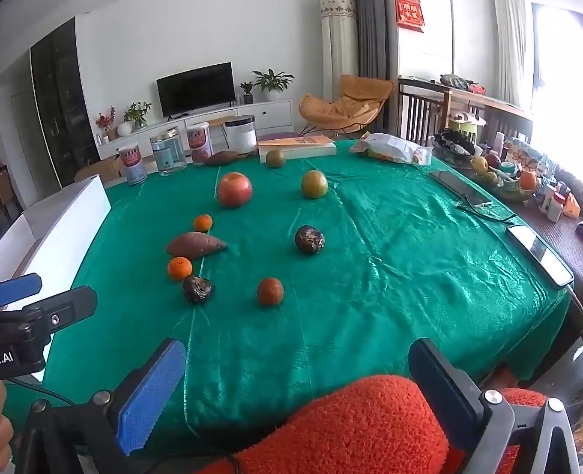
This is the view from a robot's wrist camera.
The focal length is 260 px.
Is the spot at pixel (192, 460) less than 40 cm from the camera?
Yes.
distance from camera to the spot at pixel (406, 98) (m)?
It's 2.104 m away.
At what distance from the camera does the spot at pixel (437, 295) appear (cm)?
I'd estimate 28.7 cm.
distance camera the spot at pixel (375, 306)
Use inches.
Approximately 11.1 in.
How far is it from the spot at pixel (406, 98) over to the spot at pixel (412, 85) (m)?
Approximately 0.169 m.
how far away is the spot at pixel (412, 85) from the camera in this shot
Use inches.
I'd say 76.9 in.
